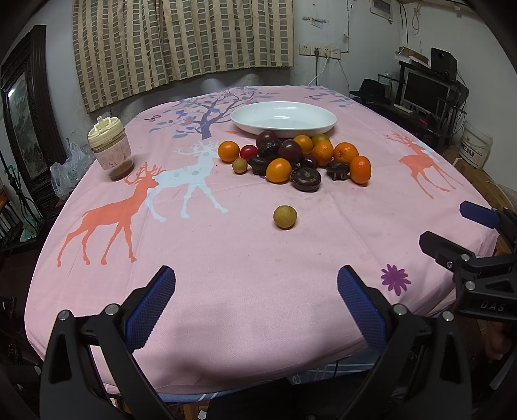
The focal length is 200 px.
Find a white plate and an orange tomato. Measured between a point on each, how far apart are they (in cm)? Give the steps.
White plate: pixel (288, 120), depth ≈ 47.2 cm
Orange tomato: pixel (228, 151), depth ≈ 32.5 cm
Offset across the image ≈ 18.7 cm
Depth offset = 47.2 − 32.5 = 14.7 cm
Distance = √(offset across the image² + depth offset²) = √(18.7² + 14.7²) = 23.8 cm
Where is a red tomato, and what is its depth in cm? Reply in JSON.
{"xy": [248, 152], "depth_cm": 32.5}
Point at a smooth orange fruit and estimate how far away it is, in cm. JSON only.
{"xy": [359, 165], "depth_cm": 25.7}
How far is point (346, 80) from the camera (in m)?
1.173
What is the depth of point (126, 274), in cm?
18.4
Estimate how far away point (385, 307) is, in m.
0.064
